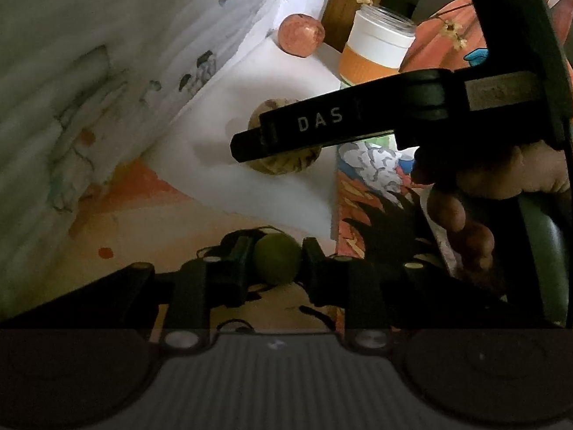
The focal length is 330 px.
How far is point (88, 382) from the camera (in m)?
0.041
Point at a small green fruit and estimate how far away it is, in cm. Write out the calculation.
Location: (277, 251)
Edge pixels: (277, 232), (277, 284)
Size in pixels = 284 - 232 = 52 px
Actual size: about 2.5 cm
Distance from the camera = focal length * actual size / size in pixels = 330 * 2.5 / 52 = 15.9 cm
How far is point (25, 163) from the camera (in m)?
0.067
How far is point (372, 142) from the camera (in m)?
0.307
